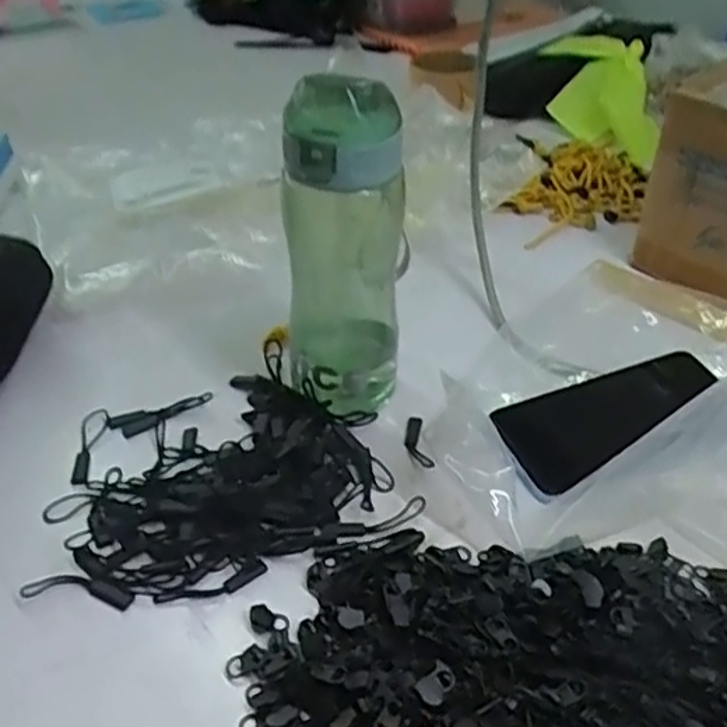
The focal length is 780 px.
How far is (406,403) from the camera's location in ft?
1.748

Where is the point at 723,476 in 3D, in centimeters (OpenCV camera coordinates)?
(19.4, 6.0, 41.9)

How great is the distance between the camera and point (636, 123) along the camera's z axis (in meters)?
0.874

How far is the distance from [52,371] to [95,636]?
0.693 ft

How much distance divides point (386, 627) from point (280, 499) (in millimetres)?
101

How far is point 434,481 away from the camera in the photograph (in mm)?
458

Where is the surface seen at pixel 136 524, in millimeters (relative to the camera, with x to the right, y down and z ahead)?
(-126, 90, 433)

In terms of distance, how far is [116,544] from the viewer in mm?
427

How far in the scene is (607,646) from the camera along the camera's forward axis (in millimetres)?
368

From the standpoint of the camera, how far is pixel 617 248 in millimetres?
706

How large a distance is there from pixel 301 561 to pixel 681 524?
0.210 meters

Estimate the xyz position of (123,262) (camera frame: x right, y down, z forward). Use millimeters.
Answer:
(-185, -78, 601)

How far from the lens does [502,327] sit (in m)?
0.566

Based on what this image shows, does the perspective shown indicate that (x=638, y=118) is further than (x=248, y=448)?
Yes

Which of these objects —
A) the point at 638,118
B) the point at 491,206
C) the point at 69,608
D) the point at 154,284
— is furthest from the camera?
the point at 638,118

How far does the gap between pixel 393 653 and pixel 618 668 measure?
0.337 feet

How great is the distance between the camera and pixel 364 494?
0.455 meters

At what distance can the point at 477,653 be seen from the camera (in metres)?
0.370

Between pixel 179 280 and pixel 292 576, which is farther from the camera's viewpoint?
pixel 179 280

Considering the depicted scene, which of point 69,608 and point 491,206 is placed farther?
point 491,206

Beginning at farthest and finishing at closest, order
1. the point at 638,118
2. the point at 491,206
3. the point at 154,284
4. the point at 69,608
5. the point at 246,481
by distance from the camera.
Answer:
the point at 638,118 → the point at 491,206 → the point at 154,284 → the point at 246,481 → the point at 69,608

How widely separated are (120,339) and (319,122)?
22.7cm

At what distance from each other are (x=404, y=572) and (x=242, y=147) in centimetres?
52.1
